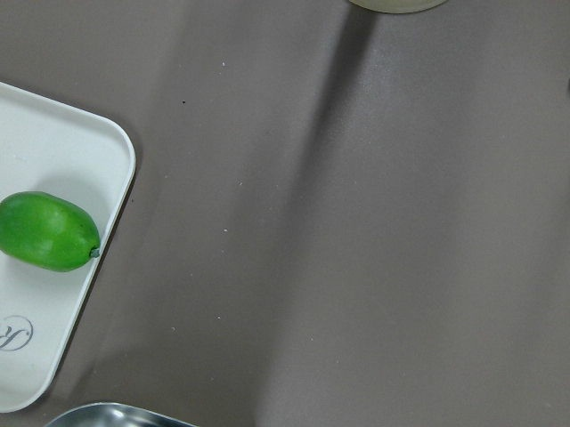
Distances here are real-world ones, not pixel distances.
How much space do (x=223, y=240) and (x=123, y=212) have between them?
0.260ft

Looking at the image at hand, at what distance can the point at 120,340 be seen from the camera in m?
0.301

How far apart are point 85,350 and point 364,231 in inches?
8.81

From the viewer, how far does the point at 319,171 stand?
31.5 cm

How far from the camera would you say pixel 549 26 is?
1.074ft

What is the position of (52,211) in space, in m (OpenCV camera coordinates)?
(-0.152, -0.001, 0.268)

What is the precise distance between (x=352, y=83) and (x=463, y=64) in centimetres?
8.9

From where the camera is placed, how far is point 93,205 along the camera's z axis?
0.309 metres

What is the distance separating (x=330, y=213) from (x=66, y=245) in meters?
0.184

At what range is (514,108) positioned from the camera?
320 millimetres

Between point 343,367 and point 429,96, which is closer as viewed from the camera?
point 343,367

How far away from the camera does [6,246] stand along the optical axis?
26.5 cm

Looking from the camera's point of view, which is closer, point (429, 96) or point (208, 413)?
point (208, 413)

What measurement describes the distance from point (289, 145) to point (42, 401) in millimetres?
261

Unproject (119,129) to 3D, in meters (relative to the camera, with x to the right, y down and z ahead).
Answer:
(-0.125, -0.062, 0.309)

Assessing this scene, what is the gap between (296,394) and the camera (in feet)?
0.975

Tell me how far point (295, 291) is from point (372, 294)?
0.057m

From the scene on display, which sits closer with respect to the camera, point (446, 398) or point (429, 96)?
point (446, 398)

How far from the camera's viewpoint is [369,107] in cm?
32.0

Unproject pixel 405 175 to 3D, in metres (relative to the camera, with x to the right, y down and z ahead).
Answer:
(0.091, -0.028, 0.314)

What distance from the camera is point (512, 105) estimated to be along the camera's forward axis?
320 mm
